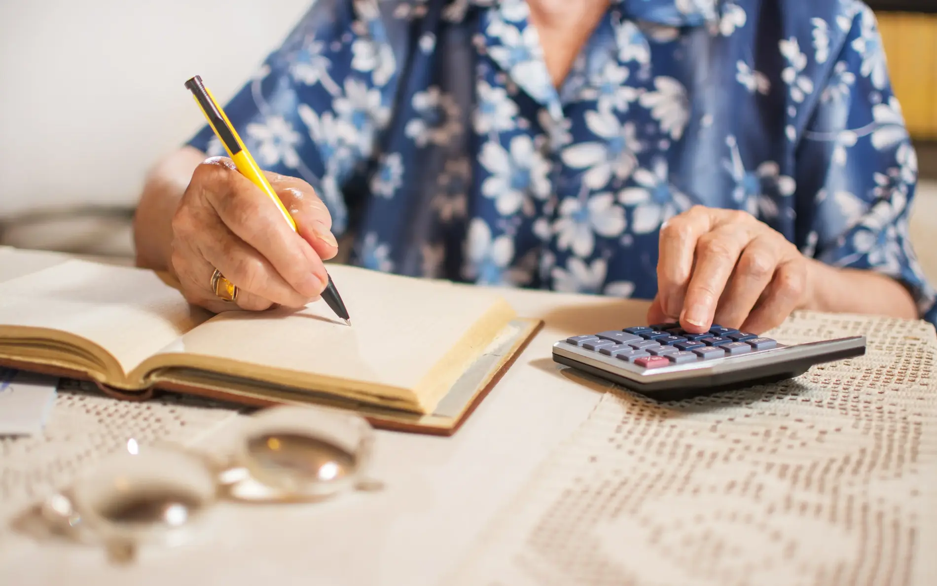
(1) Set the gripper width for the yellow pen at (251, 170): how wide is it, in centimetres? Round it.
Solution: 1 centimetre
(2) In person, which is bigger, the calculator at (693, 357) or the calculator keypad at (671, 344)?
Solution: the calculator
(3) The eyeglasses at (206, 480) and the yellow pen at (251, 170): which of them is farther from the lens?
Solution: the yellow pen
(4) What would a ruler say the eyeglasses at (206, 480) is, lengthwise, in centimetres? Round it.
Solution: 13 centimetres
(5) Work out how long the yellow pen at (251, 170) is. Measure in centimetres. Round it.
Solution: 14 centimetres
(6) The calculator at (693, 357) is how far from the camera, in centimetres? Round it.
Solution: 52 centimetres
